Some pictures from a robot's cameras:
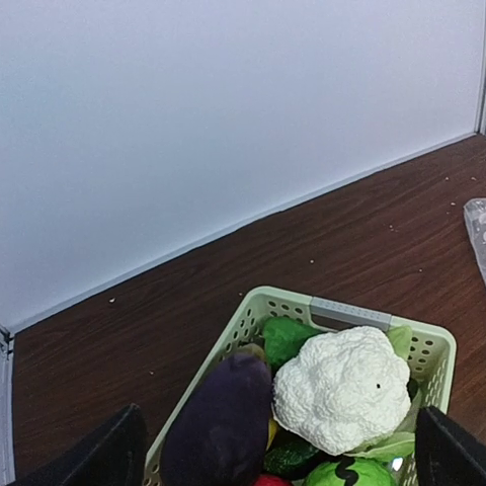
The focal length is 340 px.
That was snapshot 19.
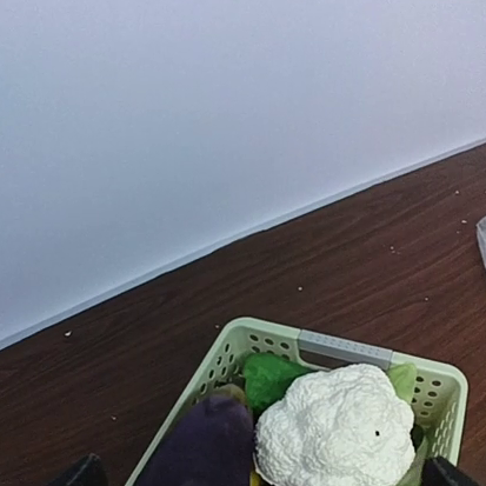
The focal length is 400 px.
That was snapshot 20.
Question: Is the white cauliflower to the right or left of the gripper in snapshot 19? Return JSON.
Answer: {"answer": "right"}

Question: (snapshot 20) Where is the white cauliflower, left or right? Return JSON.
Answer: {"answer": "right"}

